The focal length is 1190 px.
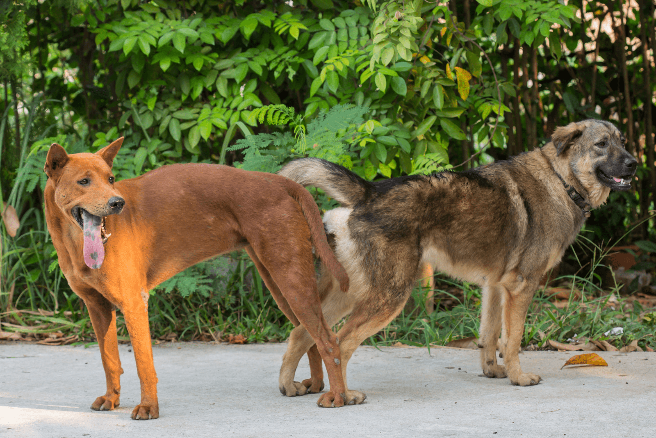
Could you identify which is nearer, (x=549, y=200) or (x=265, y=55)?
(x=549, y=200)

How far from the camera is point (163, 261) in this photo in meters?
6.71

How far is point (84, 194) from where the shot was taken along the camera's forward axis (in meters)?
5.80

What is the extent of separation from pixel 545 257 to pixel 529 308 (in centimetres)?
296

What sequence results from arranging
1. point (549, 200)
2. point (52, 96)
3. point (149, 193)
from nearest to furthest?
point (149, 193) < point (549, 200) < point (52, 96)

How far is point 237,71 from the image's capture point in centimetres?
1072

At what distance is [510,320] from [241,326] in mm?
3348

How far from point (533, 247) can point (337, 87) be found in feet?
8.29

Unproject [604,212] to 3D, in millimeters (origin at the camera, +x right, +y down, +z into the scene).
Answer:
(3446, -79, 14797)

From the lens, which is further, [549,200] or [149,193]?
[549,200]

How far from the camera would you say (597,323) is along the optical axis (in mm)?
10414

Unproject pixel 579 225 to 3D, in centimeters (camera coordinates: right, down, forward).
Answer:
(182, 5, 861)

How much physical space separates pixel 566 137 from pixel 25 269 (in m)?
5.42

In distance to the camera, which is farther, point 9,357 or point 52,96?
point 52,96

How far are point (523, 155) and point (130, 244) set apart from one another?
3752 mm

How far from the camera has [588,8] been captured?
14219 millimetres

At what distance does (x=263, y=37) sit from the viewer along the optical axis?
11.3 m

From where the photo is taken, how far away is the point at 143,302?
6.35 meters

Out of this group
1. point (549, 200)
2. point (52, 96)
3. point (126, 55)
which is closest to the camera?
point (549, 200)

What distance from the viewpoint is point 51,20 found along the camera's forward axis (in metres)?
13.2

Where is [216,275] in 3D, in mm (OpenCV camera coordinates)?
(-1035, 524, 11055)

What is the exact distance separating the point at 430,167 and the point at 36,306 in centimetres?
422

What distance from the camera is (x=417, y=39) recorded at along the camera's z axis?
10.7m
